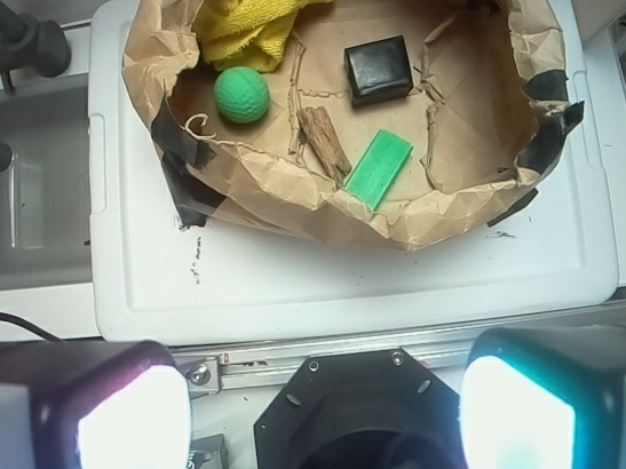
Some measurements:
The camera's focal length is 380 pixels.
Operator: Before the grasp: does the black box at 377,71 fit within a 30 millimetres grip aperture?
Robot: Nope.
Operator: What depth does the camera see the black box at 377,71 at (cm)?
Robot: About 27.9 centimetres.
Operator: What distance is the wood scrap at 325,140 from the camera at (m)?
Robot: Around 0.280 metres.
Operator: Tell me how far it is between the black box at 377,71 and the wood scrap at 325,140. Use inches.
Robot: It's about 2.5 inches.
